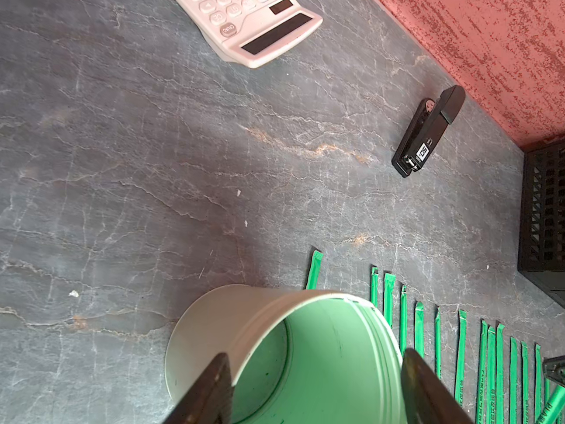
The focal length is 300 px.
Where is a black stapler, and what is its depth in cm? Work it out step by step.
Location: (437, 115)
Edge pixels: (397, 169), (454, 85)
Size in pixels = sqrt((454 - 397)^2 + (169 - 85)^2) = 102 px
Physical size: about 14.8 cm
Distance from the camera = focal length * physical size / size in pixels = 300 * 14.8 / 102 = 43.5 cm
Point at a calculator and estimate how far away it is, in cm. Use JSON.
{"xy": [250, 19], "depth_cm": 30.3}
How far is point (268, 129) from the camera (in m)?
0.321
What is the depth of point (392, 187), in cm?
40.5
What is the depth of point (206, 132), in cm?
28.4
